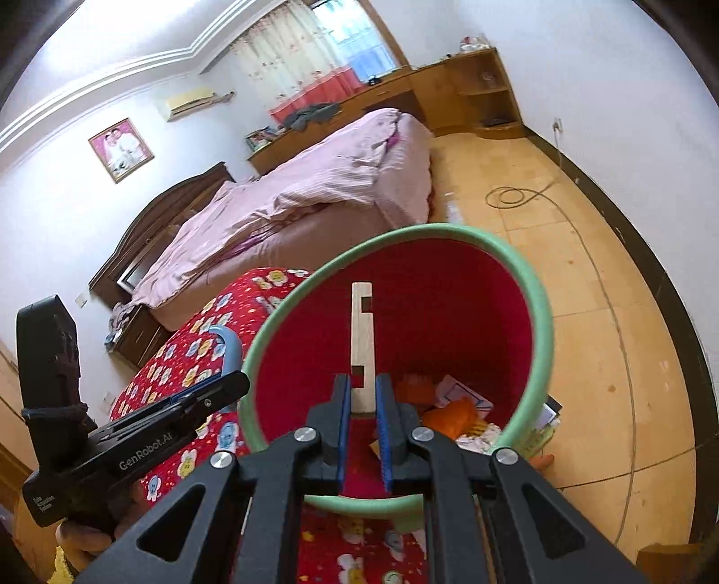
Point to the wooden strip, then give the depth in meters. column 362, row 342, 0.13 m
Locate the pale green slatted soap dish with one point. I don't see any pale green slatted soap dish in this image.
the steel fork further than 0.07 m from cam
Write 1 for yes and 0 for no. I can't spot any steel fork.
